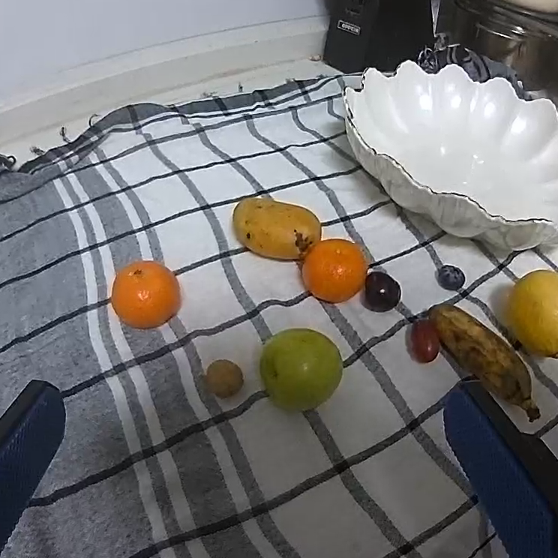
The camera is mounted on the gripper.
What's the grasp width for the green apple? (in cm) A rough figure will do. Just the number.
5

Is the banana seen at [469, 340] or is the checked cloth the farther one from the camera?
banana

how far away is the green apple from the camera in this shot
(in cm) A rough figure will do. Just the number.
25

